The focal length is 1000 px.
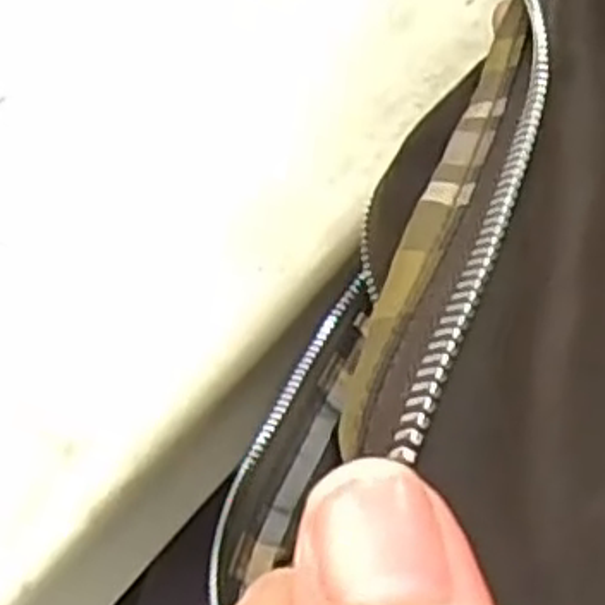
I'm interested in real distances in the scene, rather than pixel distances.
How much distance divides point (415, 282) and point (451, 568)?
5.0cm

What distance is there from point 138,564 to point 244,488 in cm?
5.8

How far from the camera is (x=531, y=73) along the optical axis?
0.596ft

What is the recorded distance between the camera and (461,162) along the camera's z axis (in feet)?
0.541

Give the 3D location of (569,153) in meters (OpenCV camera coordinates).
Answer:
(0.047, -0.026, 0.173)

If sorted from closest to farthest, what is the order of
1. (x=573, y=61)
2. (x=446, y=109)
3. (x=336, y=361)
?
(x=573, y=61) → (x=446, y=109) → (x=336, y=361)

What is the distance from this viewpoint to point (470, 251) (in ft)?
0.486

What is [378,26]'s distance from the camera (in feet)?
1.220

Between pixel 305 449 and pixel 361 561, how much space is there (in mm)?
192

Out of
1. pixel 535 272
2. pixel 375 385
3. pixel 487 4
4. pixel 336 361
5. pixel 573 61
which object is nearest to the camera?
pixel 375 385

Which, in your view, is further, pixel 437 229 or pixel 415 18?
pixel 415 18

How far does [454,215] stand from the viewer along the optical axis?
15.5cm

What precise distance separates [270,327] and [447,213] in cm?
15.6

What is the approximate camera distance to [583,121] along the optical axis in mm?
180

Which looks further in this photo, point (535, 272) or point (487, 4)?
point (487, 4)

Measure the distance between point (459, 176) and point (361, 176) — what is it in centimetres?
16.7

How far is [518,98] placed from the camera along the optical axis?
0.586 ft

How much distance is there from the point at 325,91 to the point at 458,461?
0.250m

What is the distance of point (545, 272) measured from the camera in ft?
0.515

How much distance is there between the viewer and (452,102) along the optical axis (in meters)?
0.285

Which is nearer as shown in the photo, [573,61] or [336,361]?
[573,61]

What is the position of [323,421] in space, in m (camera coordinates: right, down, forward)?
(0.007, 0.035, 0.302)

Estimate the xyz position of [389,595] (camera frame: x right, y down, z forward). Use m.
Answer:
(0.009, 0.029, 0.103)
